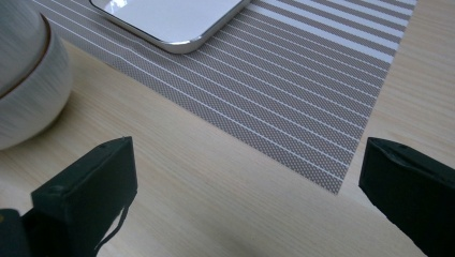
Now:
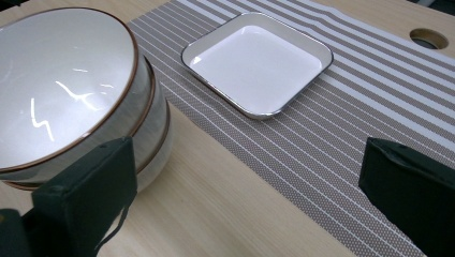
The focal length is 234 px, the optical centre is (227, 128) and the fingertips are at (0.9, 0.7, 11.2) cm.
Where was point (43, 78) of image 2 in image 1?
out of view
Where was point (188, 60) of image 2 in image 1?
[102, 3]
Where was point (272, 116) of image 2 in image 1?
[195, 47]
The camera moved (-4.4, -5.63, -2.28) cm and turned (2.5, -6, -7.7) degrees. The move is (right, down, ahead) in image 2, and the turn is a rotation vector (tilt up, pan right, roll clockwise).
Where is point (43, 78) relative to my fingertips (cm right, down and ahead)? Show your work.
Same point in image 1: out of view, so can't triangulate
Estimated depth ≈ 15.4 cm
Right of the camera = (x − centre x) × depth ÷ focal length = (43 − 227) × 15.4 ÷ 234 = -12.1 cm
Down from the camera = (y − centre y) × depth ÷ focal length = (78 − 128) × 15.4 ÷ 234 = -3.3 cm
Offset = (right, down, depth) − fingertips = (-12.1, -3.3, 15.4) − (0.9, 0.7, 11.2) = (-13.0, -4.0, 4.2) cm
Between the fingers? no
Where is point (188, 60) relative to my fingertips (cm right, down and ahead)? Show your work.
Same point in image 1: (102, 3)
Lens distortion: small
Without the rotation = (102, 3) rotated by (-2.5, 6, 7.7) degrees = (150, 8)
Parallax in y = 8 − 60 = -52 px
Pixels from centre = 8 − 128 = -120 px
Depth = (focal length × move down − pixels from centre × move ahead) ÷ parallax = (234 × (-5.63) − (-120) × (-2.28)) ÷ (-52) = (-1317.42 − 273.6) ÷ (-52) = -1591.02 ÷ (-52) = 30.6 cm
Right of the camera = (x − centre x) × depth ÷ focal length = (188 − 227) × 30.6 ÷ 234 = -5.1 cm
Down from the camera = (y − centre y) × depth ÷ focal length = (60 − 128) × 30.6 ÷ 234 = -8.9 cm
Offset = (right, down, depth) − fingertips = (-5.1, -8.9, 30.6) − (0.9, 0.7, 11.2) = (-6.0, -9.6, 19.4) cm
Between the fingers? no
